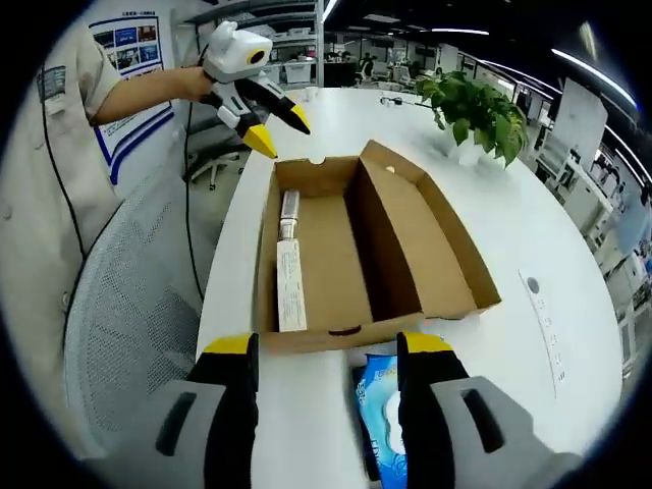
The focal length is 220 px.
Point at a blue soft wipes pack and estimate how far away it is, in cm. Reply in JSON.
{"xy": [385, 409], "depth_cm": 16.0}
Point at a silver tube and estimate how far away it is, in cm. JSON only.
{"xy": [288, 209], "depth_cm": 35.5}
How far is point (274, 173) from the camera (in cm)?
34.7
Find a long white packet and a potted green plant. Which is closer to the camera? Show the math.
Long white packet: pixel (289, 283), depth ≈ 22.7 cm
Potted green plant: pixel (474, 108), depth ≈ 38.1 cm
Depths: 22.7 < 38.1
Answer: long white packet
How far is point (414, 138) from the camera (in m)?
0.657
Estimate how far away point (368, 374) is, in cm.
18.2
